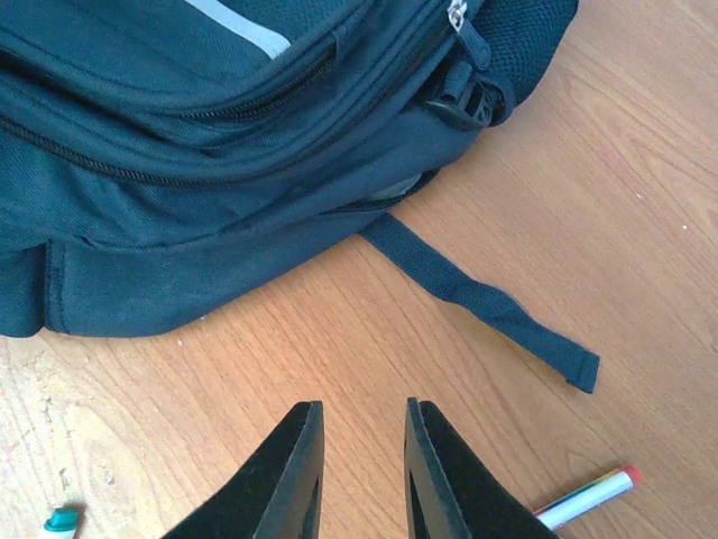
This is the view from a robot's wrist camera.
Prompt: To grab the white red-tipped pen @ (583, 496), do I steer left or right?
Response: Right

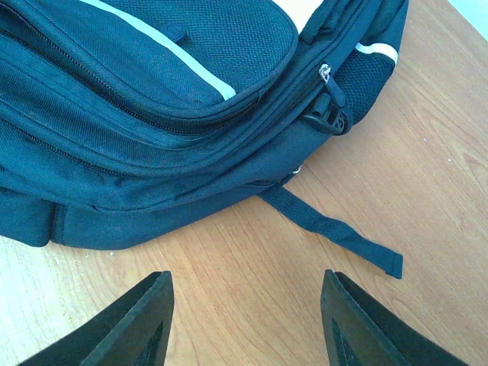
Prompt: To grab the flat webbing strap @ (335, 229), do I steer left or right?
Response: Right

